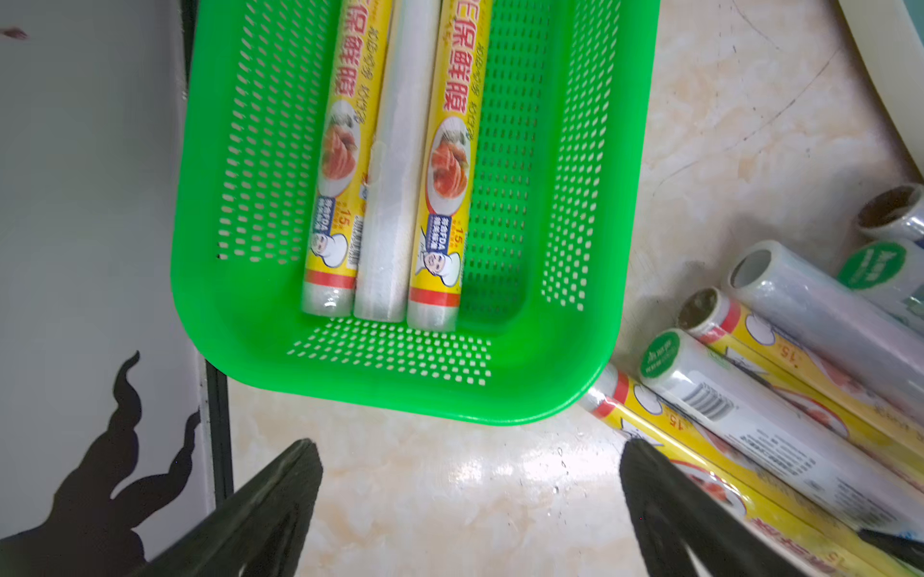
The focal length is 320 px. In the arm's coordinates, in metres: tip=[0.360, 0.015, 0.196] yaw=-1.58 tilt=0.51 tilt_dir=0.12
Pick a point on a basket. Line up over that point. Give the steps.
Basket: pixel (500, 406)
Spot straight below the gripper: (478, 363)
Error right in the picture ≈ 0.013 m
Error up in the picture ≈ -0.016 m
Picture right, in the arm's axes = (cos(yaw), sin(yaw)) = (cos(-1.58), sin(-1.58)) = (-0.009, -1.000)
Picture up, in the arm's axes = (-sin(yaw), cos(yaw)) = (1.000, -0.009)
Move = error right × picture right + error up × picture up = 0.013 × (-0.009, -1.000) + (-0.016) × (1.000, -0.009) = (-0.016, -0.013) m
Goal = tip + move = (0.360, 0.015) + (-0.016, -0.013) = (0.344, 0.002) m
Length of the move = √((-0.016)² + (-0.013)²) = 0.021 m
Already lined up (within 0.02 m)? 0.021 ≥ 0.02, so no
